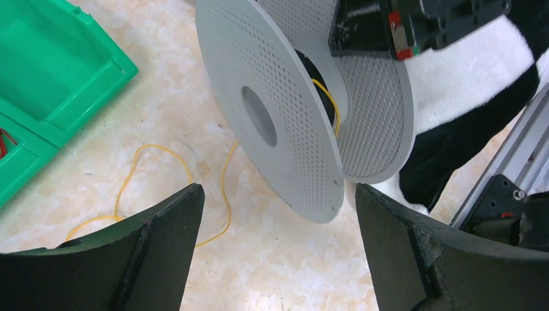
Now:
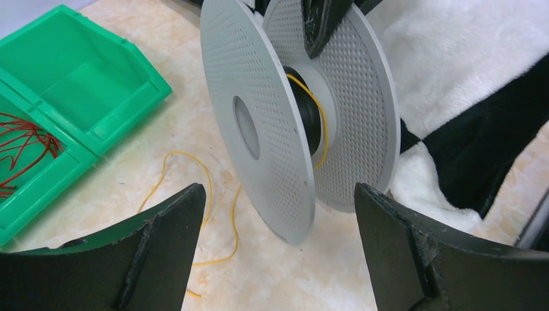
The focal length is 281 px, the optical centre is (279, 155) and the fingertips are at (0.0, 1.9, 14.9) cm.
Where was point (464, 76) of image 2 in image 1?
[437, 98]
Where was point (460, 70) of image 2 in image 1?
[434, 93]
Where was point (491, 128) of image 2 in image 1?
[451, 146]
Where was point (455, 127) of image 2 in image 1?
[422, 141]
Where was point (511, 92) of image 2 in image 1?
[472, 119]
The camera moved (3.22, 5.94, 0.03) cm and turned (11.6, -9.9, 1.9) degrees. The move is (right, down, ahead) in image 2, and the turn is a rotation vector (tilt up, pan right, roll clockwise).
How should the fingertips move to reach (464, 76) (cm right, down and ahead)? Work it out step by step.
In image 1: (437, 98)
Lens distortion: small
Corrected for the turn = (437, 98) rotated by (-11.6, 9.9, -1.9) degrees = (502, 146)
Shift in y = 146 - 76 = 70 px
Pixels from centre = 146 - 155 = -9 px
Depth = (focal length * move down - pixels from centre * move ahead) / shift = (281 * 5.94 - (-9) * 0.03) / 70 = (1669.14 - (-0.27)) / 70 = 1669.41 / 70 = 23.8 cm
Right of the camera ≈ 15.9 cm
Down from the camera ≈ -6.8 cm
From the fingertips = (right, down, depth) - fingertips = (15.9, -6.8, 23.8) - (0.0, 1.9, 14.9) = (15.9, -8.7, 8.9) cm
Between the fingers? no
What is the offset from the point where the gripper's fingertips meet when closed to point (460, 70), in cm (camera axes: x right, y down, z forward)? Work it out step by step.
In image 1: (434, 93)
Lens distortion: small
Corrected for the turn = (434, 93) rotated by (-11.6, 9.9, -1.9) degrees = (498, 141)
Shift in y = 141 - 70 = 71 px
Pixels from centre = 141 - 155 = -14 px
Depth = (focal length * move down - pixels from centre * move ahead) / shift = (281 * 5.94 - (-14) * 0.03) / 71 = (1669.14 - (-0.42)) / 71 = 1669.56 / 71 = 23.5 cm
Right of the camera ≈ 15.4 cm
Down from the camera ≈ -7.2 cm
From the fingertips = (right, down, depth) - fingertips = (15.4, -7.2, 23.5) - (0.0, 1.9, 14.9) = (15.4, -9.1, 8.6) cm
Between the fingers? no
